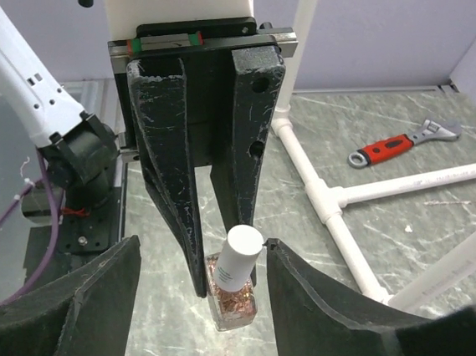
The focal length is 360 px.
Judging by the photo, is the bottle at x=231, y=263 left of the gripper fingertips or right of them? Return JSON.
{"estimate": "right"}
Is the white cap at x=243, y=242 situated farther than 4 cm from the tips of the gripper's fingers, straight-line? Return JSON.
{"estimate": false}
